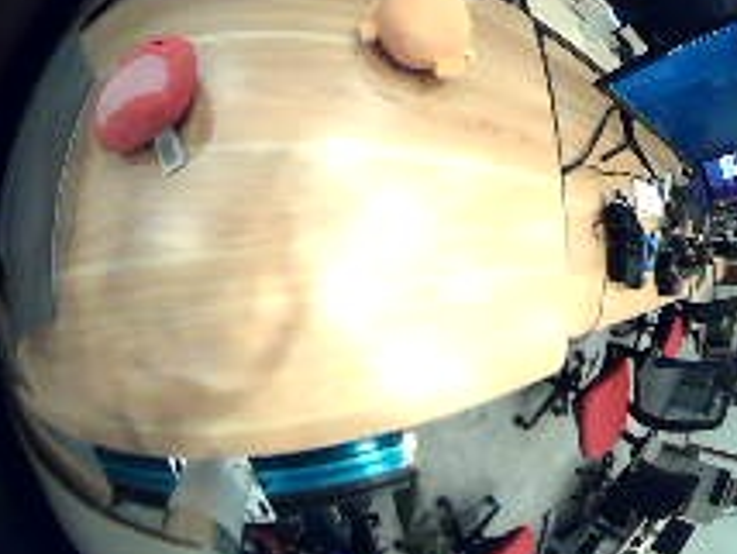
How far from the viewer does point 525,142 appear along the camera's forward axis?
0.311 meters

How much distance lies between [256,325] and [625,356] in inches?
52.09

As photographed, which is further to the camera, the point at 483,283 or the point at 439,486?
the point at 439,486

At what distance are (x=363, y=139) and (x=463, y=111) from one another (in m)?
0.149

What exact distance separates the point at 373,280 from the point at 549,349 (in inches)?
11.77

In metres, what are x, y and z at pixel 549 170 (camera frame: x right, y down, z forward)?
(0.282, -0.179, 0.322)

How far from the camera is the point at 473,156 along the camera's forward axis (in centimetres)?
29.6

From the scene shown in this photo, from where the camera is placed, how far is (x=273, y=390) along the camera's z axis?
261mm

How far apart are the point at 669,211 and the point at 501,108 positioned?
0.921 m

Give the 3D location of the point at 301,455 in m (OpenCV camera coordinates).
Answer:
(-0.121, 0.267, 0.356)

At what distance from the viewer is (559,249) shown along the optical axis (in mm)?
327

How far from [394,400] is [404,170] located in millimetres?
265

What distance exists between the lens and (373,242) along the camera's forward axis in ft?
0.912

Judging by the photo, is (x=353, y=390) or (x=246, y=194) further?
(x=353, y=390)

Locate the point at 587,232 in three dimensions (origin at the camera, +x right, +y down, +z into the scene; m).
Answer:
(0.449, -0.095, 0.397)

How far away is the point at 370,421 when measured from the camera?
0.278 m

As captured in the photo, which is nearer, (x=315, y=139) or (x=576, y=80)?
(x=315, y=139)

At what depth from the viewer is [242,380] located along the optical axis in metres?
0.256

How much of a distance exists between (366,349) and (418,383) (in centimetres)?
7.6

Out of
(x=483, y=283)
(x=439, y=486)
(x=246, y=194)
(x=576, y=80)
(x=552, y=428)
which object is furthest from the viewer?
(x=552, y=428)

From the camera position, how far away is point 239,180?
251 mm

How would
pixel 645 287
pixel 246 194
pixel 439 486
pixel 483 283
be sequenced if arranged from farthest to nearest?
1. pixel 439 486
2. pixel 645 287
3. pixel 483 283
4. pixel 246 194

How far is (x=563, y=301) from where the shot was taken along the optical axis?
33.1 centimetres
